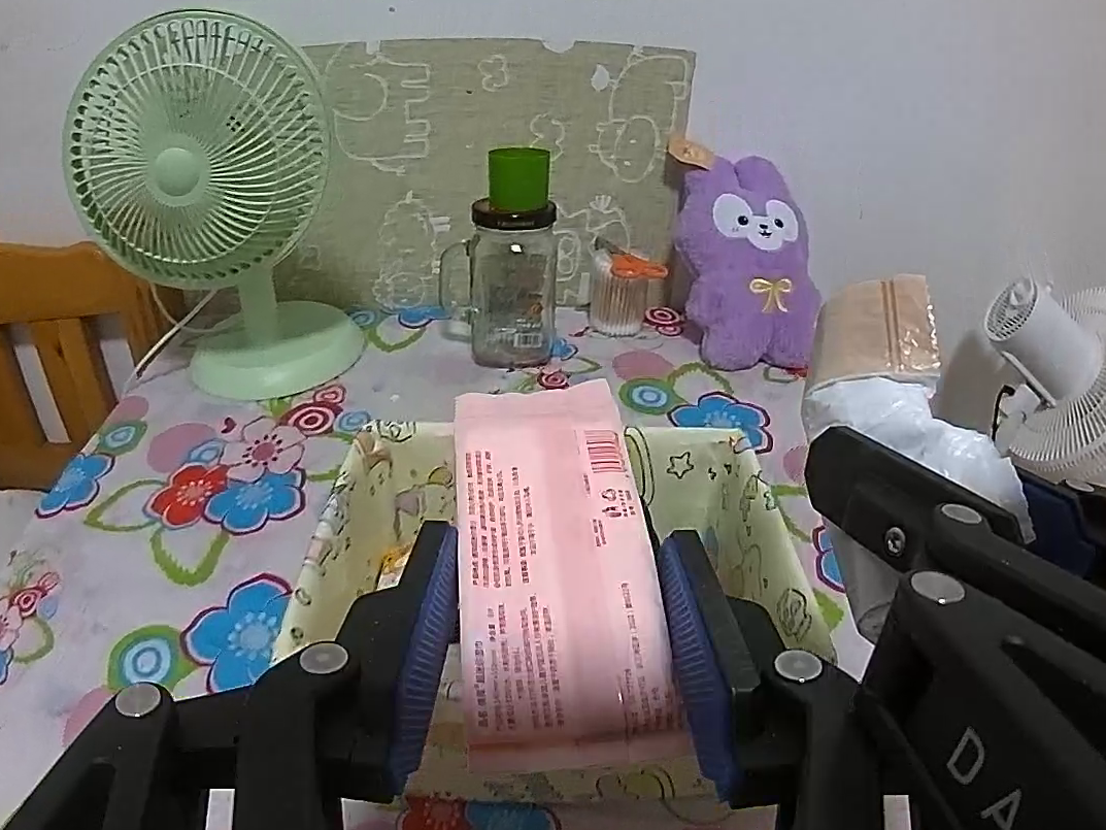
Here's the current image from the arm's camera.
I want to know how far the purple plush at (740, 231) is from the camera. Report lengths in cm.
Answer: 56.8 centimeters.
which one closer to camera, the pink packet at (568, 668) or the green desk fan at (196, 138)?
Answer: The pink packet.
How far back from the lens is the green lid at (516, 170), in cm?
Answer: 49.2 centimeters.
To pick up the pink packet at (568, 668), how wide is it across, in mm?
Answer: 37 millimeters.
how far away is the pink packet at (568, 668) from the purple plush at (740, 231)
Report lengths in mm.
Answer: 531 millimeters.
